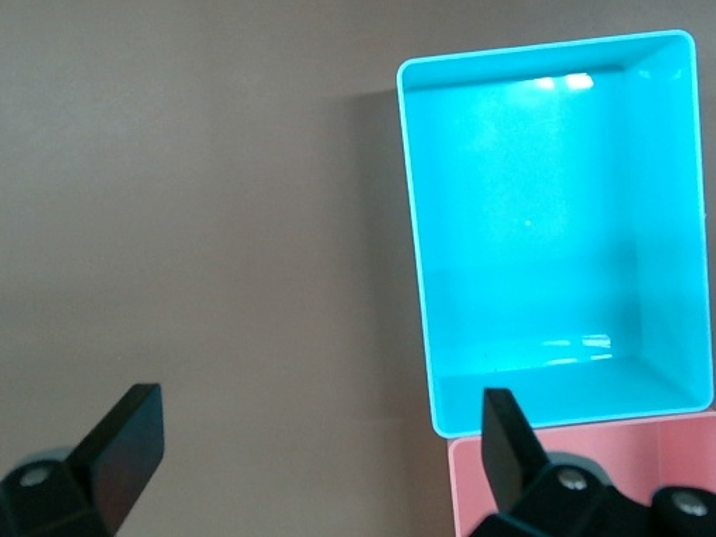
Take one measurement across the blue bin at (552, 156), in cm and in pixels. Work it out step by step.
Actual size ≈ 24.7 cm
Edge pixels: (416, 249), (704, 219)
Apparent size = √((704 − 416)² + (249 − 219)²) = 290 px
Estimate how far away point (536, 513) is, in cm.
9.5
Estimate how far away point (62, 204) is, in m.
0.549
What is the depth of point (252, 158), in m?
0.543
